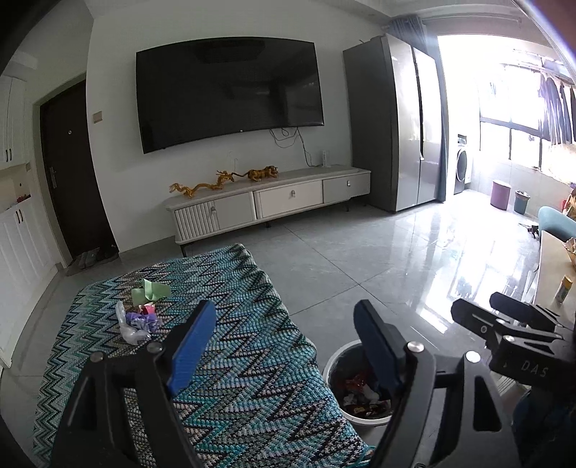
The distance from the camera to the spot at pixel [127, 106] is 1.14 meters.
Looking at the spot at pixel [289, 322] and the spot at pixel [250, 414], the camera sits closer to the spot at pixel [250, 414].
Between the spot at pixel [424, 211] and the spot at pixel [133, 286], the one that comes first in depth is the spot at pixel [133, 286].
